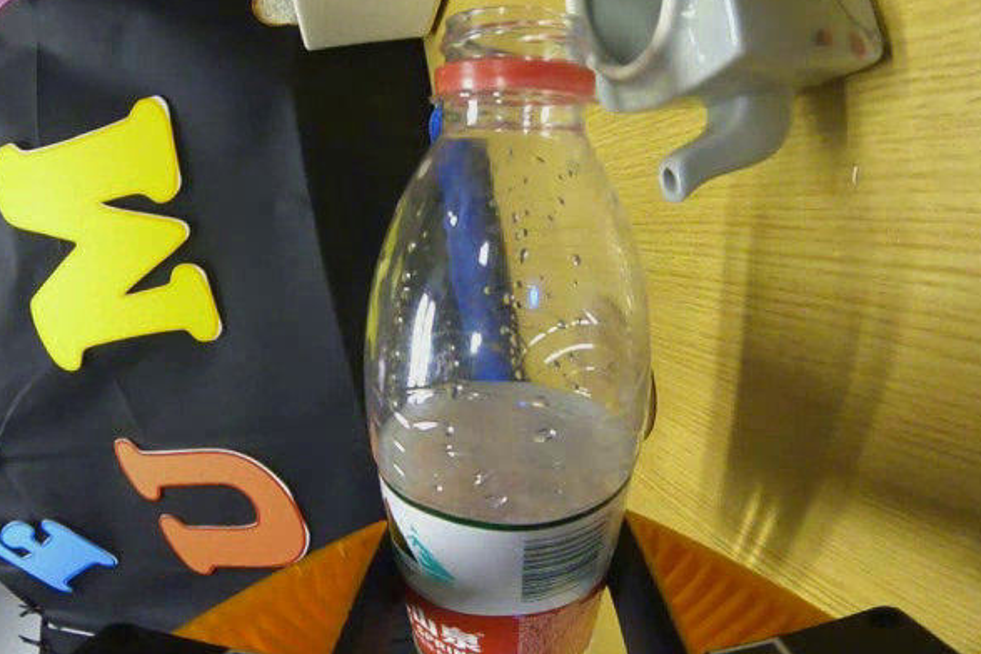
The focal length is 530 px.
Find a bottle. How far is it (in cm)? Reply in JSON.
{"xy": [508, 367], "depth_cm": 8.5}
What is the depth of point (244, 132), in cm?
56.6
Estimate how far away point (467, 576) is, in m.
0.094
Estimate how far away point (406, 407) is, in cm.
9.0
